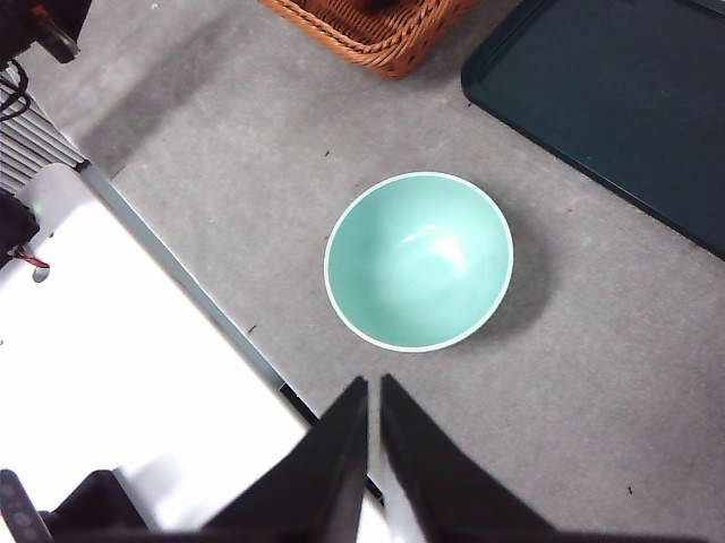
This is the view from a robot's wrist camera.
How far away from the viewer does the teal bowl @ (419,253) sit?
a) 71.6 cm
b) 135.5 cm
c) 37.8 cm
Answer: c)
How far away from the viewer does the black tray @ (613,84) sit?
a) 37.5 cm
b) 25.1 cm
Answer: a)
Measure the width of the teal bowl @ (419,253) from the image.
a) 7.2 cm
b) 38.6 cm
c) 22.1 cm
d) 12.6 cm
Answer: d)
